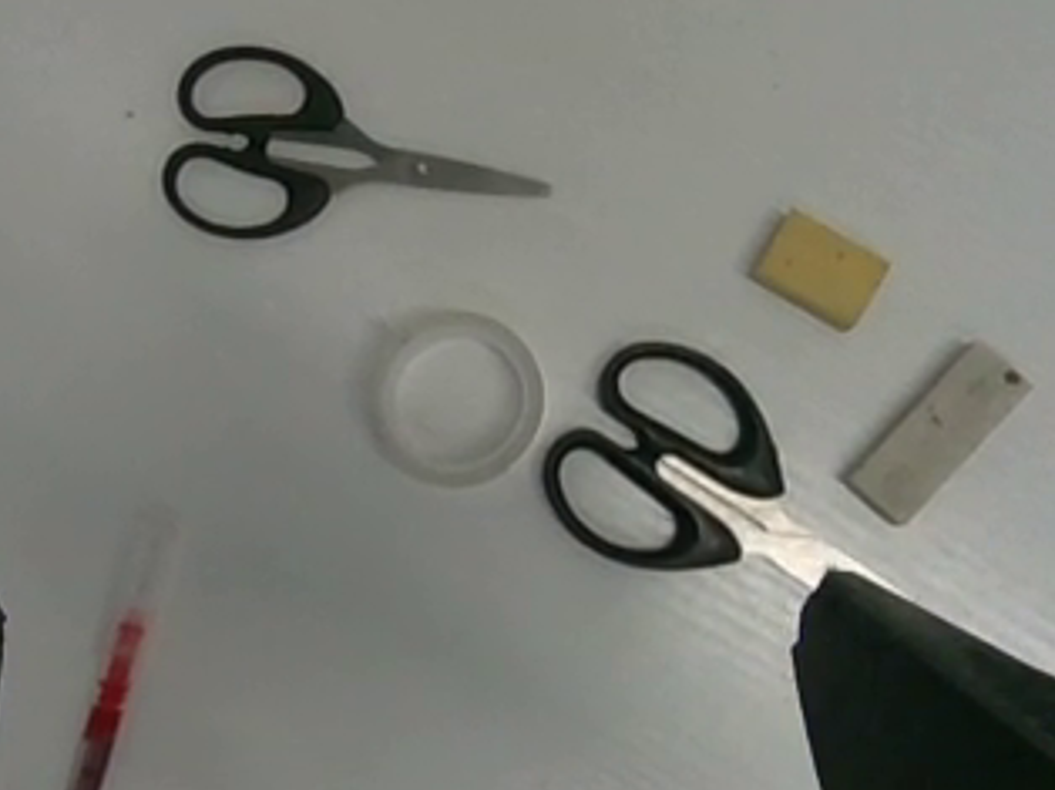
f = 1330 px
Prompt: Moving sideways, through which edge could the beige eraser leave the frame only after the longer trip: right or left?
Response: Left.

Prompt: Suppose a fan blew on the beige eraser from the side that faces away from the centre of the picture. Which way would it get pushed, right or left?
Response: Left.

